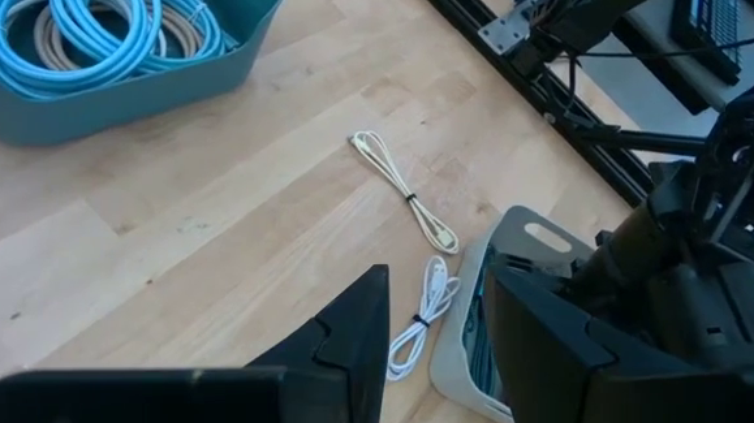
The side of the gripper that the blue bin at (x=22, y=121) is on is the left.
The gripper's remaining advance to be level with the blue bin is 21 cm.
